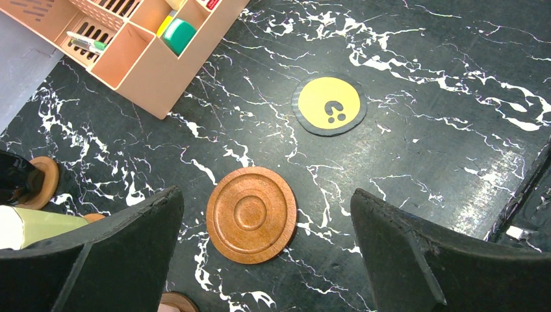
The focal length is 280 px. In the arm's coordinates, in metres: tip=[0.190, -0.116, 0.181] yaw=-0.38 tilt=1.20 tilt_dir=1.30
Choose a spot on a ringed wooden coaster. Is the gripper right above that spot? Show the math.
Ringed wooden coaster: pixel (251, 207)
Going straight down, the gripper lands at: (311, 220)
Error right in the picture ~ -0.067 m
Error up in the picture ~ 0.016 m
Picture right, in the arm's axes = (cos(yaw), sin(yaw)) = (cos(-0.38), sin(-0.38)) = (0.929, -0.371)
Picture up, in the arm's axes = (-sin(yaw), cos(yaw)) = (0.371, 0.929)
Move = error right * picture right + error up * picture up = -0.067 * (0.929, -0.371) + 0.016 * (0.371, 0.929) = (-0.056, 0.040) m
New position = tip + move = (0.190, -0.116) + (-0.056, 0.040) = (0.134, -0.076) m
Distance to move = sqrt((-0.056)**2 + 0.040**2) = 0.069 m
Lined up (within 0.02 m)? 0.069 >= 0.02, so no
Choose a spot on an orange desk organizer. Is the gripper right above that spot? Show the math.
Orange desk organizer: pixel (138, 67)
Going straight down, the gripper lands at: (311, 220)
Error right in the picture ~ -0.190 m
Error up in the picture ~ 0.178 m
Picture right, in the arm's axes = (cos(yaw), sin(yaw)) = (cos(-0.38), sin(-0.38)) = (0.929, -0.371)
Picture up, in the arm's axes = (-sin(yaw), cos(yaw)) = (0.371, 0.929)
Move = error right * picture right + error up * picture up = -0.190 * (0.929, -0.371) + 0.178 * (0.371, 0.929) = (-0.110, 0.236) m
New position = tip + move = (0.190, -0.116) + (-0.110, 0.236) = (0.080, 0.120) m
Distance to move = sqrt((-0.110)**2 + 0.236**2) = 0.260 m
Lined up (within 0.02 m)? 0.260 >= 0.02, so no
